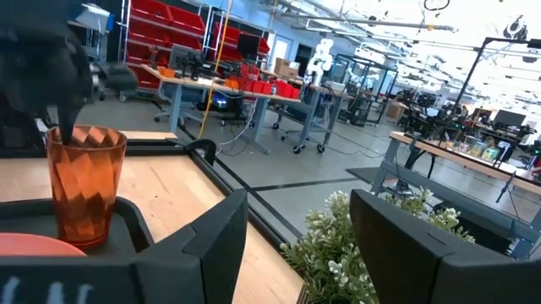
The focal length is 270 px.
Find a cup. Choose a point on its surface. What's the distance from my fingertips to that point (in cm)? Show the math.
Where the fingertips would meet: pixel (298, 199), depth ≈ 10.9 cm
Cup: pixel (85, 161), depth ≈ 33.5 cm
Ahead = object depth - fingertip depth = 33.5 - 10.9 = 22.6 cm
Right of the fingertips ≈ -24.1 cm
Down from the fingertips ≈ -0.8 cm
Straight-line distance = sqrt(ahead^2 + right^2 + down^2) = sqrt(22.6^2 + (-24.1)^2 + (-0.8)^2) = 33.0 cm
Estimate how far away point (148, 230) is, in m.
0.420
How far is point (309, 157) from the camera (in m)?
3.649
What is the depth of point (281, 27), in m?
4.942
